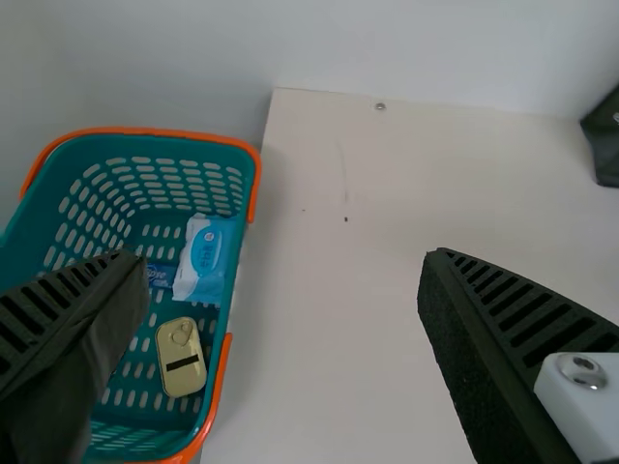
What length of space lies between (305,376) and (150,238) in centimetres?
36.8

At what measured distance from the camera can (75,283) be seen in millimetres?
93

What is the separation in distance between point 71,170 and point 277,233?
27.8 centimetres

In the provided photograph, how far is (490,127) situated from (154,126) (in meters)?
0.578

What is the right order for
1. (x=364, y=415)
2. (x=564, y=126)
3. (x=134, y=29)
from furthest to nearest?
(x=564, y=126)
(x=134, y=29)
(x=364, y=415)

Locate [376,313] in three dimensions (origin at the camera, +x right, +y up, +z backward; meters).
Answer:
(0.079, -0.103, -0.443)

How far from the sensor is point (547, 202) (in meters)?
0.513

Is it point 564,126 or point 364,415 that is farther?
point 564,126

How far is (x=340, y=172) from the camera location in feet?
1.737

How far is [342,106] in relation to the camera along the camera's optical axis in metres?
0.583

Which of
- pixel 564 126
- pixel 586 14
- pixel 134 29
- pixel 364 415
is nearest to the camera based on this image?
pixel 364 415

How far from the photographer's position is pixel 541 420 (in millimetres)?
61

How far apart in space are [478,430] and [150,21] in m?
0.602

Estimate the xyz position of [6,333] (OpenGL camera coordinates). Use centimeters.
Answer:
(-6.2, -2.2, -7.6)

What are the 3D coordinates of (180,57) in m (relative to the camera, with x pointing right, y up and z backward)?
(-0.194, 0.253, -0.562)

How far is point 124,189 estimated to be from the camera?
1.882 ft

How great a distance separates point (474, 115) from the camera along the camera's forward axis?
22.86 inches

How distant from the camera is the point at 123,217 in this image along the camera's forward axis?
59.7cm

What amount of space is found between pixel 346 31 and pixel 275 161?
19.9 centimetres

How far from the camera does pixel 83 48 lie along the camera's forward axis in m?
0.564

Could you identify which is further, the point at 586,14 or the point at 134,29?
the point at 134,29

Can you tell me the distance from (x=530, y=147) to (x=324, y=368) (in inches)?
17.23

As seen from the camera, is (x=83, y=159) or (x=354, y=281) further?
(x=83, y=159)
